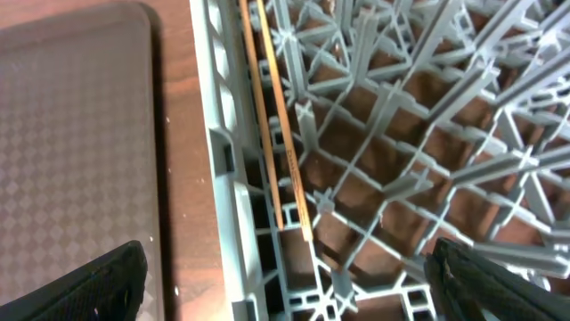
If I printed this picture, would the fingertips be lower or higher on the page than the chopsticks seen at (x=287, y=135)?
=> lower
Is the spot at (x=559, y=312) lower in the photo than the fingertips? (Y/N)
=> Y
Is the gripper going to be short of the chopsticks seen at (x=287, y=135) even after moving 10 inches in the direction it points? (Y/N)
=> N
